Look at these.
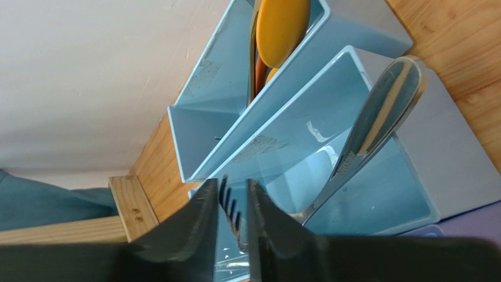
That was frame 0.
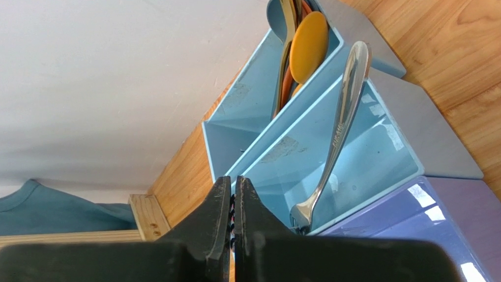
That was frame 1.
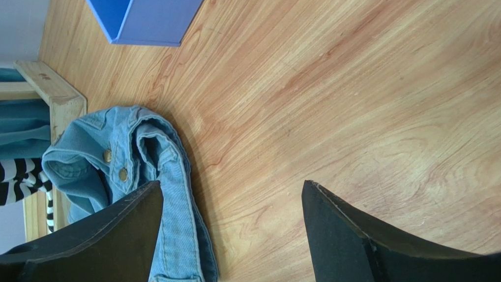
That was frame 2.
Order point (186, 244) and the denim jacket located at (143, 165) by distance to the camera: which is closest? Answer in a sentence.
From the camera's viewpoint, the closer of point (186, 244) and the denim jacket located at (143, 165) is point (186, 244).
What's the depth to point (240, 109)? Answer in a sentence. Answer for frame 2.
The distance between the lens and point (240, 109) is 28.2cm.
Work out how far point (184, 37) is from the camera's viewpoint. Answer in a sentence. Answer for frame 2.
From the look of it, point (184, 37) is 32.1cm from the camera.
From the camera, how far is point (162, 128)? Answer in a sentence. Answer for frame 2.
Along the camera's viewing axis, point (162, 128) is 35.1cm out.
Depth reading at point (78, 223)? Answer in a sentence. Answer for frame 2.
Point (78, 223) is at a depth of 9.0cm.
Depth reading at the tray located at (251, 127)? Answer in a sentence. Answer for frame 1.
The range from the camera to the tray located at (251, 127) is 35.5cm.
